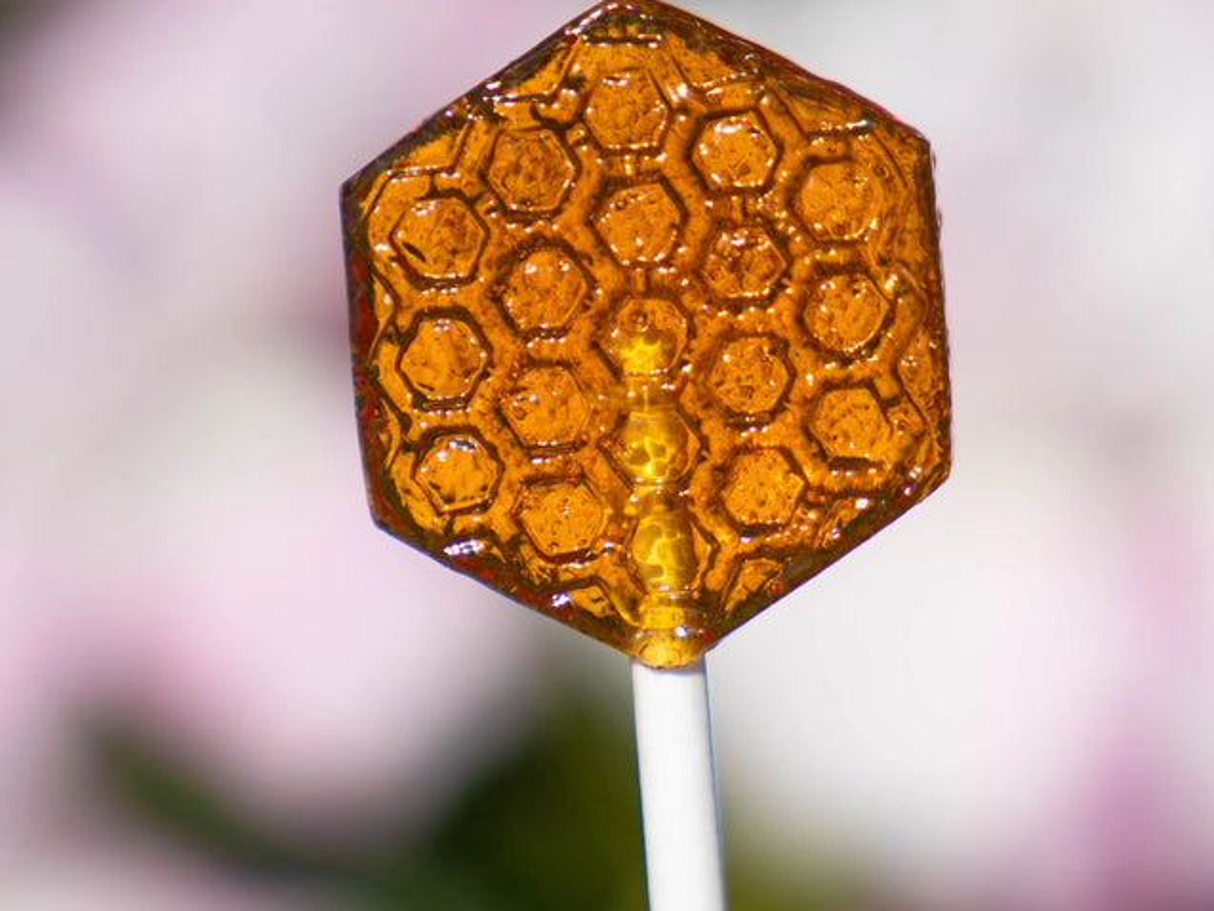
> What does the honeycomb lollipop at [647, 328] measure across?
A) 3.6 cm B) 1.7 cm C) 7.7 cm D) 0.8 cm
A) 3.6 cm
